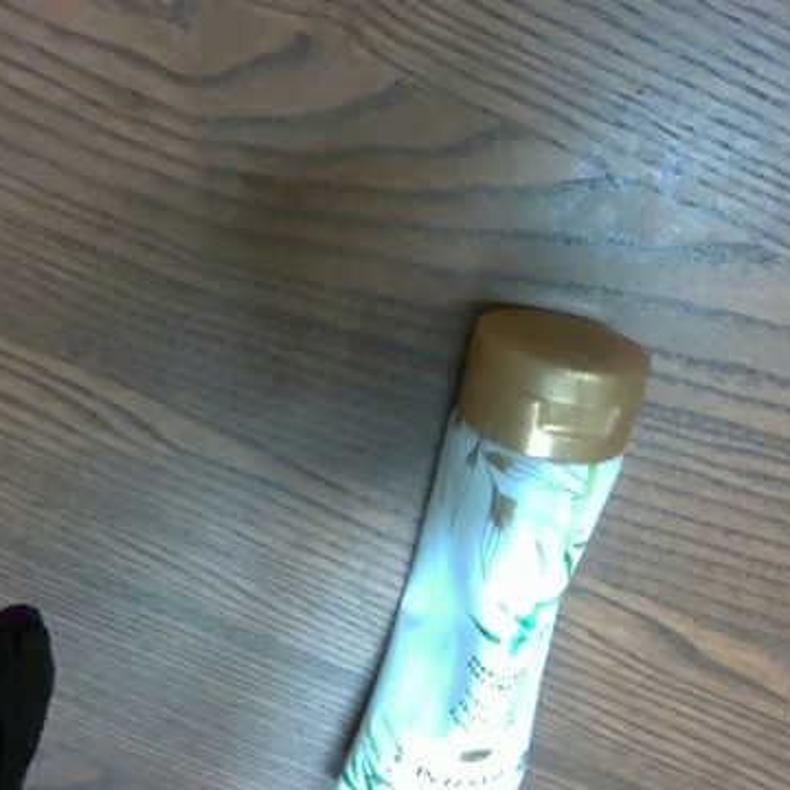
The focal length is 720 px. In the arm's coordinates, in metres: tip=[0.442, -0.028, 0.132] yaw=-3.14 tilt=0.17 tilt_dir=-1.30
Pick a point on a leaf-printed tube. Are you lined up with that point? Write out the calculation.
Leaf-printed tube: pixel (556, 371)
Where the gripper would land: (431, 381)
Offset right in the image ≈ 0.030 m
Offset up in the image ≈ 0.017 m
Image right, in the arm's axes = (cos(yaw), sin(yaw)) = (cos(-3.14), sin(-3.14)) = (-1.000, -0.002)
Image up, in the arm's axes = (-sin(yaw), cos(yaw)) = (0.002, -1.000)
Move = offset right * image right + offset up * image up = 0.030 * (-1.000, -0.002) + 0.017 * (0.002, -1.000) = (-0.030, -0.017) m
Target = tip + move = (0.442, -0.028) + (-0.030, -0.017) = (0.412, -0.045) m
Distance to move = sqrt((-0.030)^2 + (-0.017)^2) = 0.034 m
Lined up (within 0.02 m)? 0.034 >= 0.02, so no
